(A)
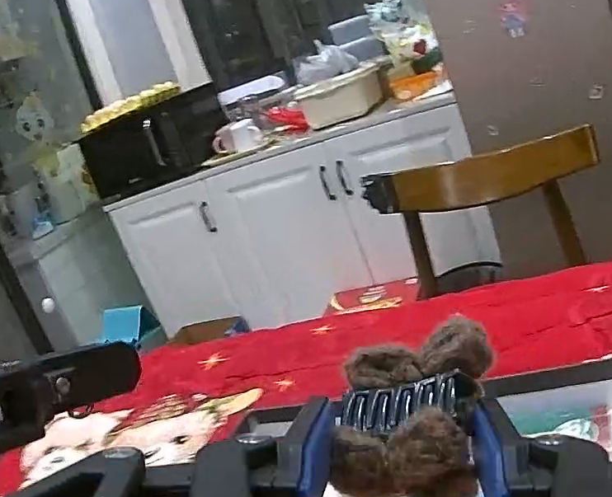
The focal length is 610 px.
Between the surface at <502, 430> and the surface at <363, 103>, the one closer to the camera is the surface at <502, 430>.
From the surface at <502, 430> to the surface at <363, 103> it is 1.86 m.
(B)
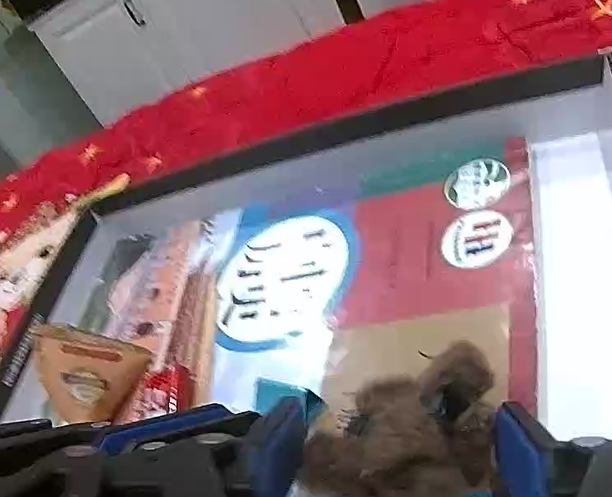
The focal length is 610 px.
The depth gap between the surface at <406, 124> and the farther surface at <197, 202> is 0.07 m.
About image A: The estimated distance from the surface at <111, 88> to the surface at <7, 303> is 1.03 m.
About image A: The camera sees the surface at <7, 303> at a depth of 1.92 m.
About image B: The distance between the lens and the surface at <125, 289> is 0.36 m.
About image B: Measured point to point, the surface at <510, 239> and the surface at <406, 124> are 0.08 m apart.
